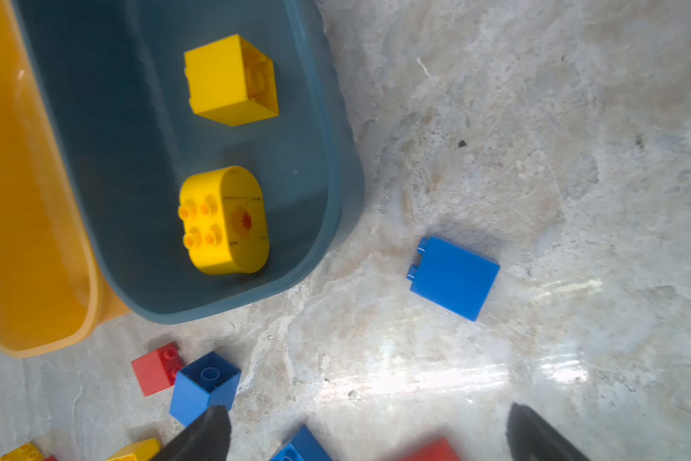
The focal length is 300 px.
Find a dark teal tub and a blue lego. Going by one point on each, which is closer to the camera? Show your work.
Dark teal tub: at (108, 43), depth ≈ 19.9 cm
Blue lego: at (454, 276), depth ≈ 15.8 cm
Comparison: 15.8 < 19.9
Answer: blue lego
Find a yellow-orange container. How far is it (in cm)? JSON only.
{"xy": [41, 292], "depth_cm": 26.1}
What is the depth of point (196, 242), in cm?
17.6
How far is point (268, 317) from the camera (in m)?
0.221
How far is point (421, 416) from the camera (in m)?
0.192
